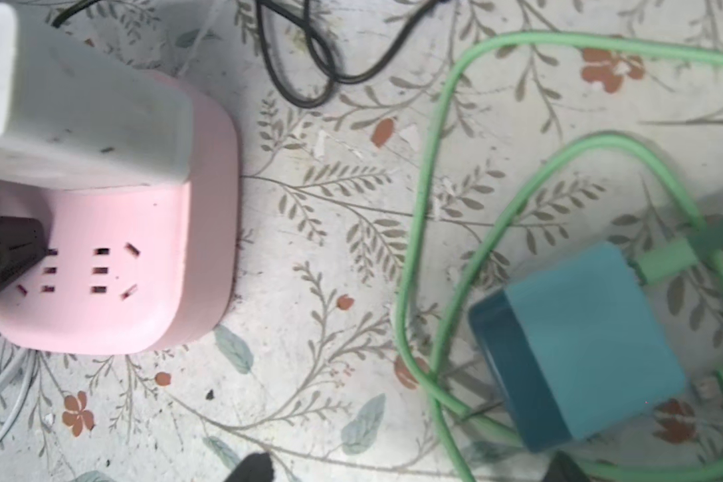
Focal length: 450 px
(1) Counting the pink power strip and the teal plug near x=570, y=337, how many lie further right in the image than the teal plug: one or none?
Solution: none
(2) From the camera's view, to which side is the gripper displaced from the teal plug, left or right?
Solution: left
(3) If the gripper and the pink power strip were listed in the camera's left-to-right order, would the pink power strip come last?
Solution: no
